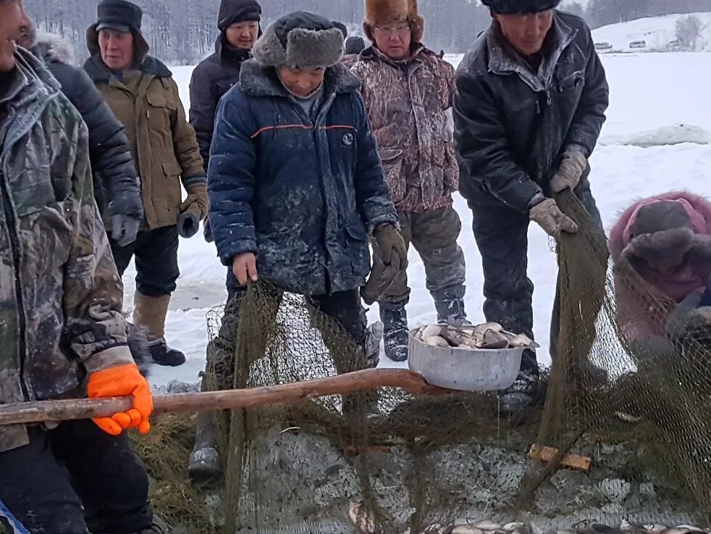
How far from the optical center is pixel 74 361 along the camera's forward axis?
260 centimetres

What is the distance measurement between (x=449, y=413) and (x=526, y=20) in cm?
199

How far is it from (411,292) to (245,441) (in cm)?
384

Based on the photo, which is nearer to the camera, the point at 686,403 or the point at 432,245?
the point at 686,403

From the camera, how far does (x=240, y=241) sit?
4229mm

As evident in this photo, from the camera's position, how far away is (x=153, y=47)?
6898 cm

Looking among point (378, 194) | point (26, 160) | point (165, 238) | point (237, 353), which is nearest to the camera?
point (26, 160)

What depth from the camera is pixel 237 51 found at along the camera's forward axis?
635 cm

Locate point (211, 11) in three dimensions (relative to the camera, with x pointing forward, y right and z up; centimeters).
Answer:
(8299, -1262, 2210)

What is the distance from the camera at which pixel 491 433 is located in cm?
433

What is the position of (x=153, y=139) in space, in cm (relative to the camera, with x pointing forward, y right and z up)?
(596, -128, 80)

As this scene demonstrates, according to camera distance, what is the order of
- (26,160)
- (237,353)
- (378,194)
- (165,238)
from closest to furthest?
1. (26,160)
2. (237,353)
3. (378,194)
4. (165,238)

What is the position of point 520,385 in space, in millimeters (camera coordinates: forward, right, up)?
(4611, 849, -609)

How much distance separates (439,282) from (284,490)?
8.33 feet

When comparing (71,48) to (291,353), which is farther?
(71,48)

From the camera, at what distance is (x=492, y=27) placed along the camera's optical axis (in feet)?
16.1

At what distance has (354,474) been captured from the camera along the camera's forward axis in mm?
4107

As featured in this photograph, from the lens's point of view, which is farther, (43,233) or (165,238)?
(165,238)

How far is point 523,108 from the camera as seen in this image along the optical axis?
4770 millimetres

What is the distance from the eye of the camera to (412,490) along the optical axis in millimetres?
3777

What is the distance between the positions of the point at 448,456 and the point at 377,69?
2.72m

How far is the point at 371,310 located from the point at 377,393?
10.2 ft

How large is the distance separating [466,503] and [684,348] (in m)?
1.19
